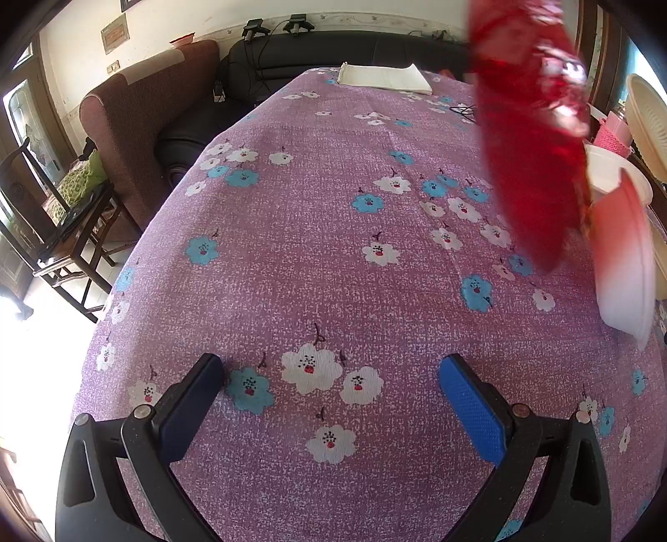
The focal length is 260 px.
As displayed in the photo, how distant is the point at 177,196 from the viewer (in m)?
0.177

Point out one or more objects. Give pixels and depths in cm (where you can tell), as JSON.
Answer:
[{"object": "white bowl", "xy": [621, 259]}, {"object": "folded white cloth", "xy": [384, 77], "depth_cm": 38.8}, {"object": "blurred red translucent bowl", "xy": [530, 146]}, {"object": "armchair", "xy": [146, 138], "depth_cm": 78.9}]

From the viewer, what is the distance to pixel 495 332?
0.117 meters

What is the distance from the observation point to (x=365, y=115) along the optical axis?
10.43 inches

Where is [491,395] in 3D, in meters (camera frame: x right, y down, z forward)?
(0.056, 0.041, 0.071)

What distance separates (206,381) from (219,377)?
1.2cm

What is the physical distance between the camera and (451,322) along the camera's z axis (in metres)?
0.122

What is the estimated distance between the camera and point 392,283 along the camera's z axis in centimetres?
13.5

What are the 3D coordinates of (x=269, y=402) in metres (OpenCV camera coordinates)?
(-0.028, 0.054, 0.101)

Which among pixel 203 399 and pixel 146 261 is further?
pixel 146 261

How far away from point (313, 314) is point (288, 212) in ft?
0.244

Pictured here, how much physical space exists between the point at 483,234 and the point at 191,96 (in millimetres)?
1510

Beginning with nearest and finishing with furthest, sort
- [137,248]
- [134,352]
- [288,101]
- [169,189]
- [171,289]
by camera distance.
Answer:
[134,352] → [171,289] → [137,248] → [288,101] → [169,189]

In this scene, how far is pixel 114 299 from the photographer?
125 millimetres

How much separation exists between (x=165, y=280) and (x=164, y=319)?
26 millimetres

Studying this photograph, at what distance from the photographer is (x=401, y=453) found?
0.088 metres

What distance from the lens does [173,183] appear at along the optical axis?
103.9 cm

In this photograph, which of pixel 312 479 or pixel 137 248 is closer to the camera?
pixel 312 479
